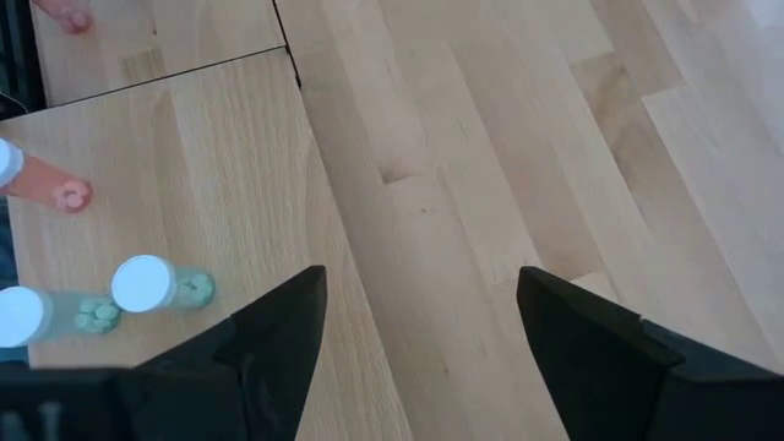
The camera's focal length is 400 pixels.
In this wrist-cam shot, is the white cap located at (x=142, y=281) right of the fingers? Nope.
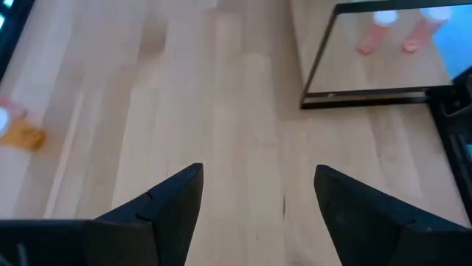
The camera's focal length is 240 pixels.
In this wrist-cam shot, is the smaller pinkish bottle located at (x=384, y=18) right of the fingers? Yep.
